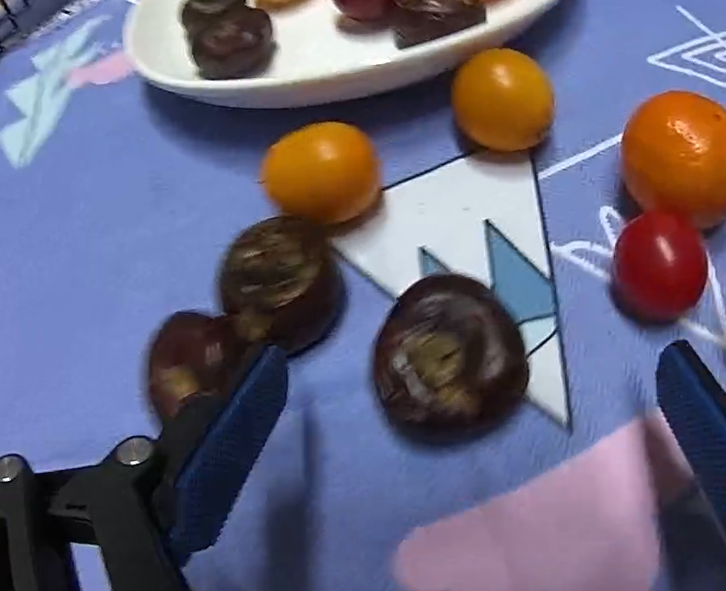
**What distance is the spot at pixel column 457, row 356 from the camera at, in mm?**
Approximately 126 mm

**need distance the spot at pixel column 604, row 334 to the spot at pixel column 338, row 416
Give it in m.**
Approximately 0.082 m

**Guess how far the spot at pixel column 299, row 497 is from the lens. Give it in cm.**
Approximately 13.8 cm

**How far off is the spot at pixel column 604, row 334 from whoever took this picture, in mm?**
Approximately 137 mm

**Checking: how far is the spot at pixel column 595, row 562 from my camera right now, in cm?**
Approximately 10.8 cm

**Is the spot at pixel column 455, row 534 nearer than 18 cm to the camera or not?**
Yes

